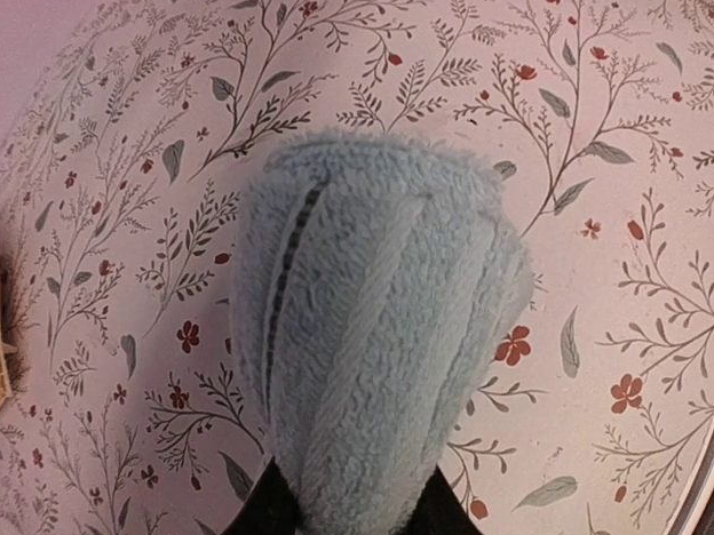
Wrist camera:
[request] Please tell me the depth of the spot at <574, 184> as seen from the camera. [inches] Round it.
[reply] 7 in.
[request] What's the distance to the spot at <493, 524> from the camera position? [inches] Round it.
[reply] 6 in.
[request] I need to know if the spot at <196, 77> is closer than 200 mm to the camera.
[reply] No.
